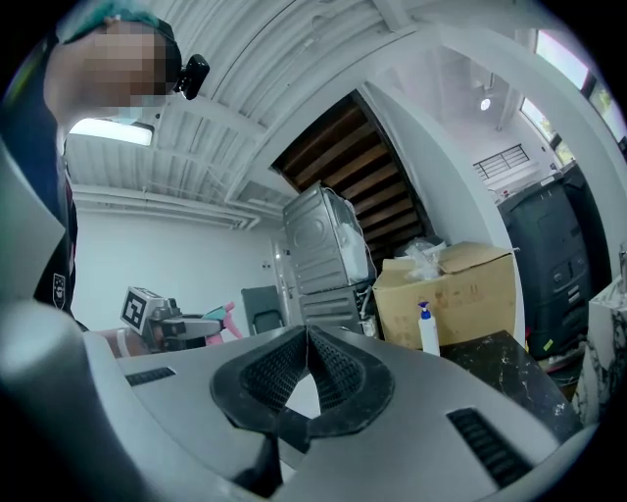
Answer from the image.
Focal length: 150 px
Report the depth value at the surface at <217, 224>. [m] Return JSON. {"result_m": 2.23}
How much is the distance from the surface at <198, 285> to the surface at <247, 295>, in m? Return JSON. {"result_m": 0.74}
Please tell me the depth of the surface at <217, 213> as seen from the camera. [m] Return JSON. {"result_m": 2.03}
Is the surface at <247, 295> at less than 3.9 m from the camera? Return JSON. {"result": true}
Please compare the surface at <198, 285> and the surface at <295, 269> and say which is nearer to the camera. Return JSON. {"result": "surface at <295, 269>"}
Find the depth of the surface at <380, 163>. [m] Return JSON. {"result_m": 1.56}
